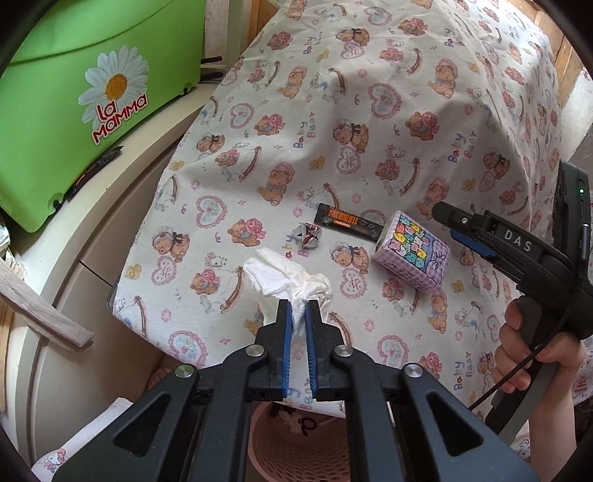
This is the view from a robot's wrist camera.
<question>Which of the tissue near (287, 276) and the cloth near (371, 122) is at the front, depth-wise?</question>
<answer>the tissue</answer>
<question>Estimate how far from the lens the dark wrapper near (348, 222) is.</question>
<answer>~8.7 inches</answer>
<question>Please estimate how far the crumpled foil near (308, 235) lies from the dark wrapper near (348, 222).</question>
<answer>~2.0 inches</answer>
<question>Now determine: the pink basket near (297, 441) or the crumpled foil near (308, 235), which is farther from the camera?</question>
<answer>the pink basket</answer>
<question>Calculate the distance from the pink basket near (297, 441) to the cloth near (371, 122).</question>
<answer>~25.3 inches</answer>
